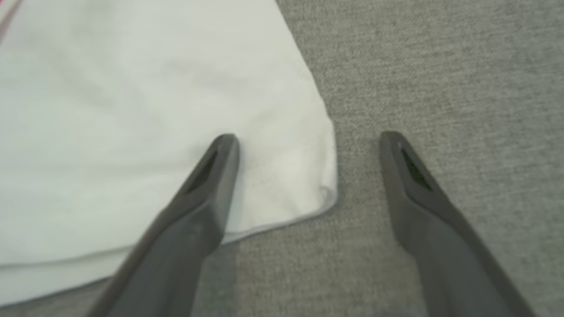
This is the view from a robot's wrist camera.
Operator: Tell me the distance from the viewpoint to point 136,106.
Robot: Approximately 11cm.
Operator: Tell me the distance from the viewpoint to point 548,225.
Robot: Approximately 9cm.
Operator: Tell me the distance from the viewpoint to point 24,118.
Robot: Approximately 11cm.
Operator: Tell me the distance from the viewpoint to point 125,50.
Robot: Approximately 12cm.
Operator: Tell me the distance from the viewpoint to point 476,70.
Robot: Approximately 10cm.
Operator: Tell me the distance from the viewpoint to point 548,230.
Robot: Approximately 9cm.
